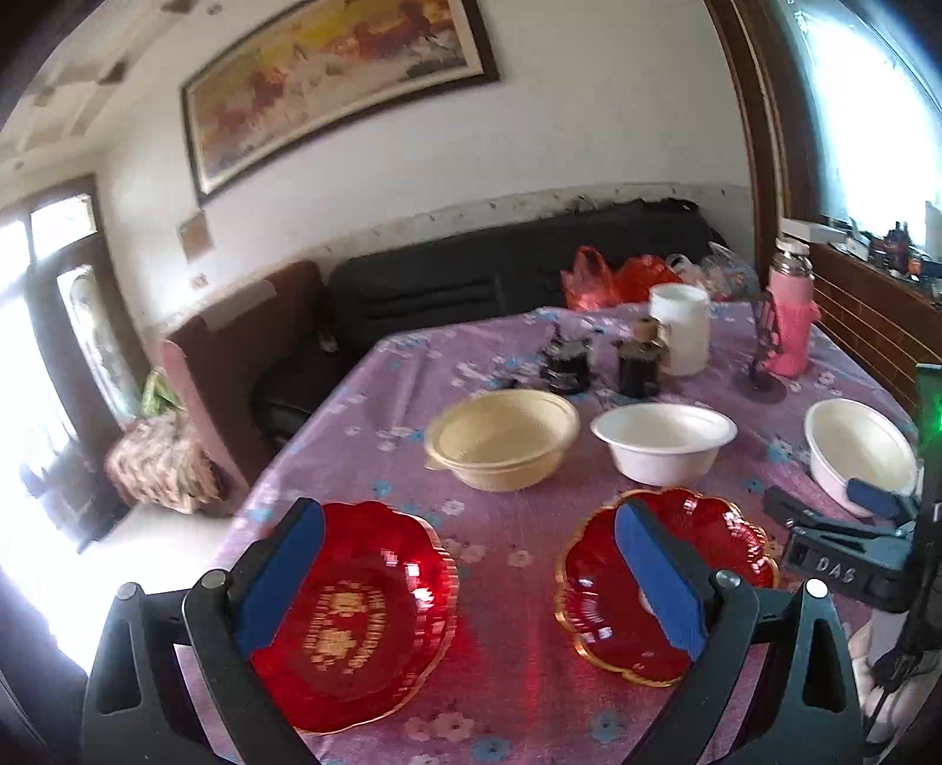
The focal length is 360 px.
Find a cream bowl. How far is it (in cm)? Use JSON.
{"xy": [500, 438], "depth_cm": 39.9}
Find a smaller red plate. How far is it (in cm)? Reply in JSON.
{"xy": [610, 598], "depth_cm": 21.0}
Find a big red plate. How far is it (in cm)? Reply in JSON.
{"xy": [353, 618], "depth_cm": 23.7}
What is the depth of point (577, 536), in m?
0.24
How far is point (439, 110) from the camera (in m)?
1.29
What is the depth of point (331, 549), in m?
0.28
